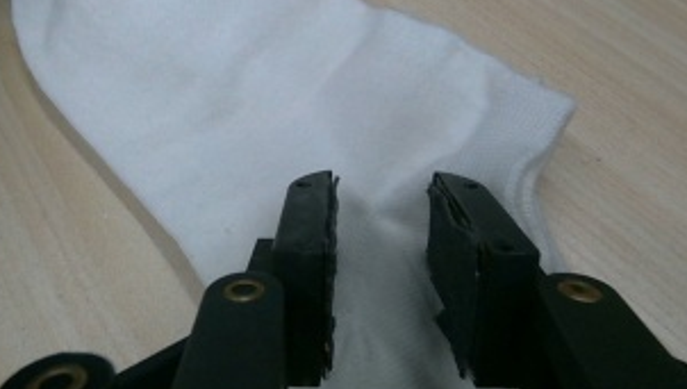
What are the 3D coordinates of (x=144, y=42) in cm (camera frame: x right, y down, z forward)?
(-5.2, -4.0, 12.8)

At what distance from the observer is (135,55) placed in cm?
12.7

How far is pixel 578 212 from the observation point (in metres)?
0.12

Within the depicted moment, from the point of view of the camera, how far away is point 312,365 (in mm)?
75

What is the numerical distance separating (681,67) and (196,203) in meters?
0.13

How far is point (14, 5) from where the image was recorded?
148mm

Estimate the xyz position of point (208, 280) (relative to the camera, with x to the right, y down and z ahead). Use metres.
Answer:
(-0.029, 0.018, 0.106)

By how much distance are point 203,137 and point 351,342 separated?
0.191ft

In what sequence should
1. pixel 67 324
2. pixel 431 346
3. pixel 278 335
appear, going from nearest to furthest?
pixel 278 335
pixel 431 346
pixel 67 324

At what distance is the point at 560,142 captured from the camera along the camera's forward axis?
12.6 cm

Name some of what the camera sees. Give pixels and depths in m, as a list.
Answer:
- sock [233, 55]: 0.126 m

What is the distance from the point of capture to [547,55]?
0.14 meters

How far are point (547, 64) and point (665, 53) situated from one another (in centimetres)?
3.3

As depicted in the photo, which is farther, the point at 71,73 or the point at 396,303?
the point at 71,73

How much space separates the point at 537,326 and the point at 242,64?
0.09m

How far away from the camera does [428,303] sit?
3.67 inches

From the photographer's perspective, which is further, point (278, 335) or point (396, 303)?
point (396, 303)

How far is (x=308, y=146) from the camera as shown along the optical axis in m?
0.11
